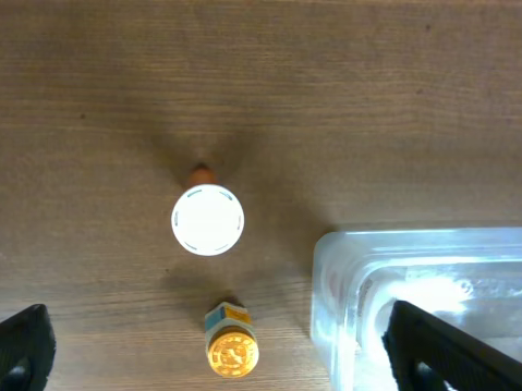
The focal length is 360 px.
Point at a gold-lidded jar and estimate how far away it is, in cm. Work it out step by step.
Pixel: (230, 338)
Edges: (206, 340), (255, 338)
Size in pixels = sqrt((255 - 206)^2 + (340 - 338)^2) = 49 px
True size ≈ 3.8 cm
Depth = focal length * true size / size in pixels = 360 * 3.8 / 49 = 27.9 cm
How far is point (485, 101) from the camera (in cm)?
30.8
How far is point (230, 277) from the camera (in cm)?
31.5
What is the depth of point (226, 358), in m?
0.270
